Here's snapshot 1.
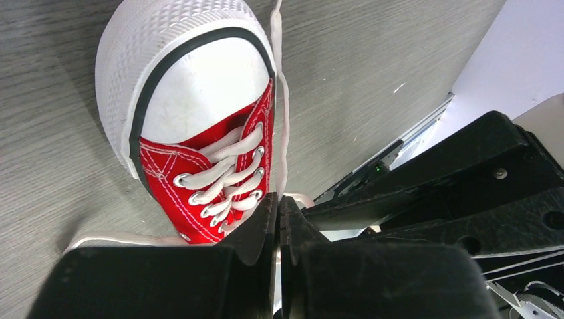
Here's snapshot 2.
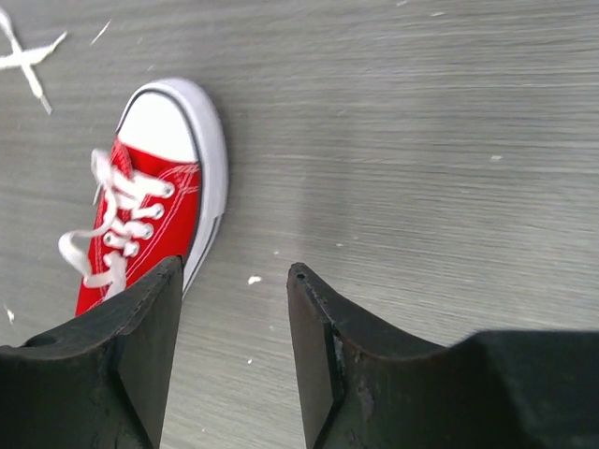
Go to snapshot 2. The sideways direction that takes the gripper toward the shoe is left.
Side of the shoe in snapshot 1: left.
